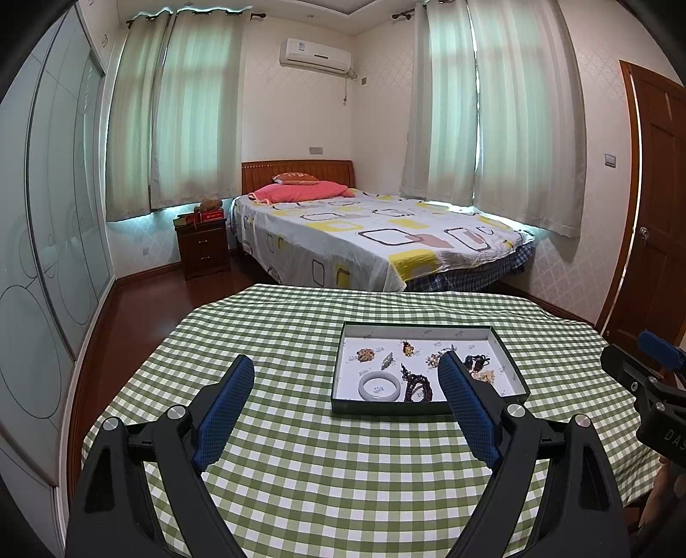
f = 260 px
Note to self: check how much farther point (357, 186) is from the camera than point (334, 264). 1.99 m
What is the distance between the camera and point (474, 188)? 1.84 m
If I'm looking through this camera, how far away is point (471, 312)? 0.67 m
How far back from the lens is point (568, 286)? 1.39 m
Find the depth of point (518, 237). 1.44 m
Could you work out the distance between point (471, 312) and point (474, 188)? 1.61 m
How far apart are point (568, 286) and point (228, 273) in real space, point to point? 2.72 m
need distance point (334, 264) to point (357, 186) 2.29 m
